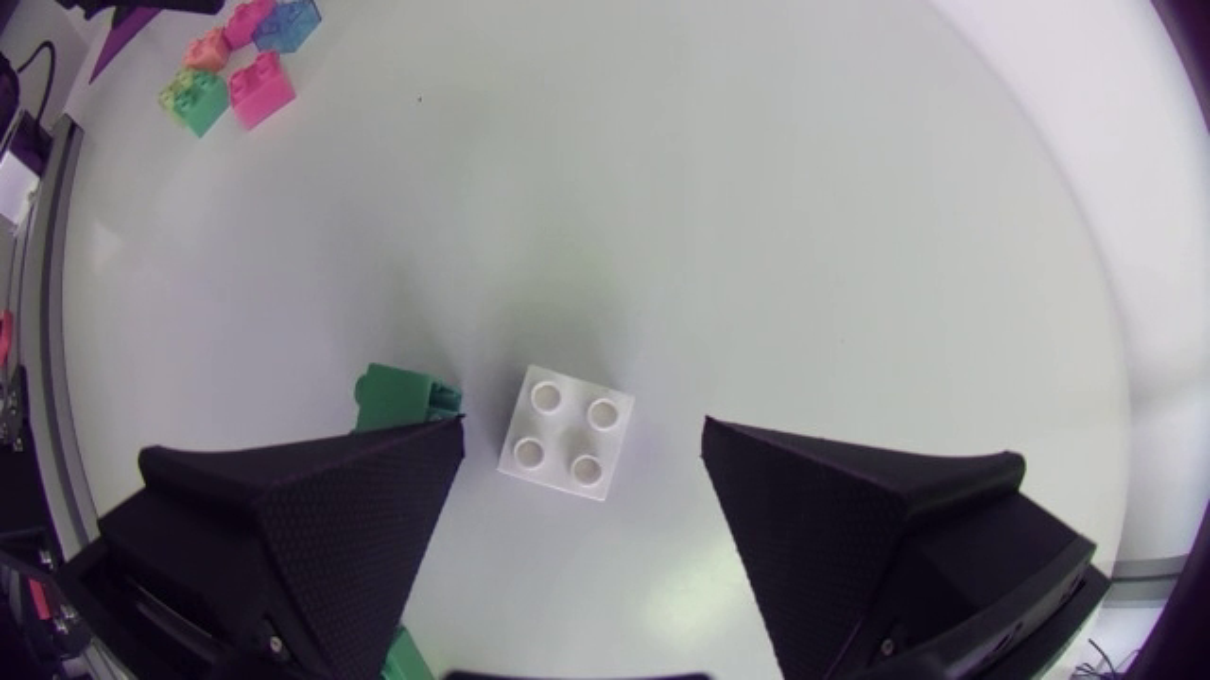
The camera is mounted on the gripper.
(1) So how far away from us is the small green brick at x=401, y=399 in this picture?
A: 44.3 cm
B: 4.8 cm
C: 10.1 cm
D: 21.2 cm
Solution: C
(2) The small white brick at x=570, y=433 width?
A: 6.5 cm
B: 3.2 cm
C: 1.6 cm
Solution: B
